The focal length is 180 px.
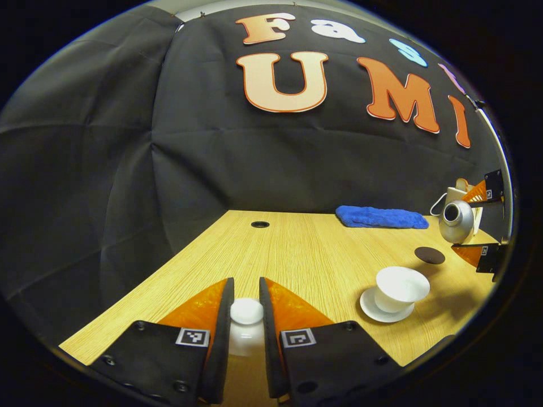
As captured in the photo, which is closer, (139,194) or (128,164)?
(128,164)

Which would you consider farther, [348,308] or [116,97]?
[116,97]

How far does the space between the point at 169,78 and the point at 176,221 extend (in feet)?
2.122

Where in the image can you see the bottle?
(456, 221)

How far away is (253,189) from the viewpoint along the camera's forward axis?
0.639 metres

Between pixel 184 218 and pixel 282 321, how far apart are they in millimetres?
640

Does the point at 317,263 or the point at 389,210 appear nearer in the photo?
the point at 317,263

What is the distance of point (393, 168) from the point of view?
0.515 m

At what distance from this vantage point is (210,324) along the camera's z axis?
0.239 feet

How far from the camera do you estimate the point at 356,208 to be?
23.39 inches

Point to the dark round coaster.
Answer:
[429, 255]

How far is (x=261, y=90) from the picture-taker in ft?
1.678

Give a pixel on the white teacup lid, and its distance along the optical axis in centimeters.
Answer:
(246, 312), 9.4 centimeters

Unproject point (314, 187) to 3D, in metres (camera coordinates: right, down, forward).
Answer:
(0.153, -0.064, 0.620)

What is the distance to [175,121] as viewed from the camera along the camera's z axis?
1.667 ft

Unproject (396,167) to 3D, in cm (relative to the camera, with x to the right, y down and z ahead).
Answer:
(44.1, -14.0, 51.1)

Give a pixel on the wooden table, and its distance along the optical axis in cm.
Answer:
[299, 254], 35.9 cm

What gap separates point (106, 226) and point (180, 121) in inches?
18.27

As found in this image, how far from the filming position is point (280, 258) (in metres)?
0.340

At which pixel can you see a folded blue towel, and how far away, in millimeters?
(381,217), 501 millimeters

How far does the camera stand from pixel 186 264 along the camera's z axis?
277 mm

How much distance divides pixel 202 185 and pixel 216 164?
10.1 centimetres
